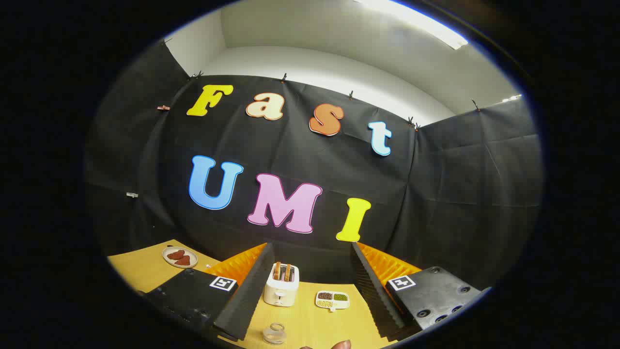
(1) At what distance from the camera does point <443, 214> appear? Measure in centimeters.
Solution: 63.5 centimeters
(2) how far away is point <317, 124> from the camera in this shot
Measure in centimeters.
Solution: 84.4 centimeters
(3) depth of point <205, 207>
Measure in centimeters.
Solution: 69.6 centimeters
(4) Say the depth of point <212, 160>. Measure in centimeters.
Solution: 72.6 centimeters
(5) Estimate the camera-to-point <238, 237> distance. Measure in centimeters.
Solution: 70.6 centimeters
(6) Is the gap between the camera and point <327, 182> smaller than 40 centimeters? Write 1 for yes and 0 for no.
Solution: 0
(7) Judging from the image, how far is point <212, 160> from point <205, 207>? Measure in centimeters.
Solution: 29.7 centimeters
